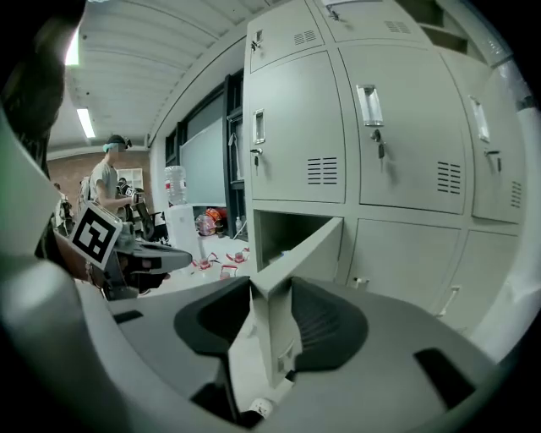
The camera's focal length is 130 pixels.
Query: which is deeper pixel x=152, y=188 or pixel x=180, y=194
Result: Looks like pixel x=152, y=188.
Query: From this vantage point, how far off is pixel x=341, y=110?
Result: Around 0.21 m.
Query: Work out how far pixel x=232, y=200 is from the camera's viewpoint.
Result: Estimated at 1.47 m.
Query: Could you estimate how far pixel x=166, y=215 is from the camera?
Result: Looks like 1.25 m.
